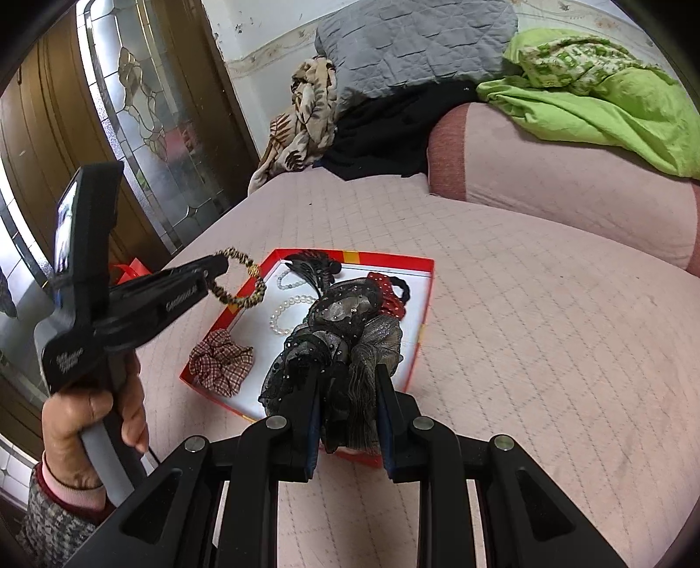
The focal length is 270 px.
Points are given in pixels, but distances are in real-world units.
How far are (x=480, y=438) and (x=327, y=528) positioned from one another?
16.0 centimetres

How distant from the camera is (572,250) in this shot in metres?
0.329

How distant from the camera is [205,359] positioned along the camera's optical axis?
286 millimetres

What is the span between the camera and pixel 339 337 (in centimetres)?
12.9

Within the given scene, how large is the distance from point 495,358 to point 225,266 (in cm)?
29.0

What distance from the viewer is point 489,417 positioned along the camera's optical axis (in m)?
0.213

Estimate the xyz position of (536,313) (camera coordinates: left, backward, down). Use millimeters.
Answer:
(-241, -276, 16)

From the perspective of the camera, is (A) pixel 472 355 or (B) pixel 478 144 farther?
(B) pixel 478 144

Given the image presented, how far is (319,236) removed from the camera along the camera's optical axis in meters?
0.499

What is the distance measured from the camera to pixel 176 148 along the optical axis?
0.776 meters

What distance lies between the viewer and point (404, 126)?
53.2 cm

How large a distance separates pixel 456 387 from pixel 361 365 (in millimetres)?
176

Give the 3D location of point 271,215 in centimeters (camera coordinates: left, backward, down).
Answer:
(18.1, -61.9, -21.1)

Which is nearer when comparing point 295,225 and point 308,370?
point 308,370

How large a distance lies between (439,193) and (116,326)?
61.8 cm

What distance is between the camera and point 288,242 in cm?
50.9

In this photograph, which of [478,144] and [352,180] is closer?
[478,144]

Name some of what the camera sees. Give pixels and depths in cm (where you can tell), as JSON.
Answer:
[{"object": "red-rimmed tray", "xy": [385, 259], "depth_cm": 37.2}, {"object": "pink bed", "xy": [546, 331], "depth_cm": 25.6}, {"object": "leopard-print scrunchie", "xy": [238, 279]}, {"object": "sheer grey scrunchie", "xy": [345, 331], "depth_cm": 13.1}]
